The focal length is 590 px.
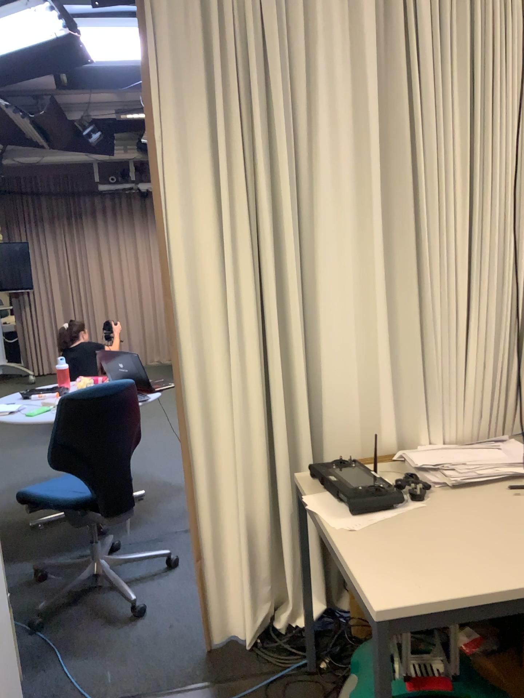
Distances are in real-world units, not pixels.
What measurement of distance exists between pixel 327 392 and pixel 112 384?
940 millimetres

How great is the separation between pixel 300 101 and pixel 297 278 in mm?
604

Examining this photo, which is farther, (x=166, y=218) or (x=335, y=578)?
(x=335, y=578)

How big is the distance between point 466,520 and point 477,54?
5.14ft

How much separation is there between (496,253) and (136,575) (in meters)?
2.12

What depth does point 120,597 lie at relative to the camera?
98.7 inches

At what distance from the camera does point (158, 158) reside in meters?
1.95

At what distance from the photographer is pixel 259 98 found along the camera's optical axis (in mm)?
1964

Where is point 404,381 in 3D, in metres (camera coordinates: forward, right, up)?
(2.25, 0.54, -0.13)

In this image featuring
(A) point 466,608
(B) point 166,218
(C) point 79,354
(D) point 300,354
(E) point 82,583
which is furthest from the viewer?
(C) point 79,354

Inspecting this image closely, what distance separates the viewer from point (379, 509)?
1649mm

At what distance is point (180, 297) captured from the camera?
2029mm

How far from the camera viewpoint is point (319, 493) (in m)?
1.78

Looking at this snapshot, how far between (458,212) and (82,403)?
161cm

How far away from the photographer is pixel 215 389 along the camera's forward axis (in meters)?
2.10

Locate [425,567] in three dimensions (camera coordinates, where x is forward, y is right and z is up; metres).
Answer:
(1.35, 0.38, -0.51)

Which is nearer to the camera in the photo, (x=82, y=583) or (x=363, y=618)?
(x=363, y=618)

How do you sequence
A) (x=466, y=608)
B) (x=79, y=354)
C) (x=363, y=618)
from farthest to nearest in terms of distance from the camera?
(x=79, y=354), (x=363, y=618), (x=466, y=608)

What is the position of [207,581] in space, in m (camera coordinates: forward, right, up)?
(2.20, -0.21, -0.88)

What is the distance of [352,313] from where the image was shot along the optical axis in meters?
2.15

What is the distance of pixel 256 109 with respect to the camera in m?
1.97

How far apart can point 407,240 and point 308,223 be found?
372 millimetres

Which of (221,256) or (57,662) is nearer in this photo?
(221,256)
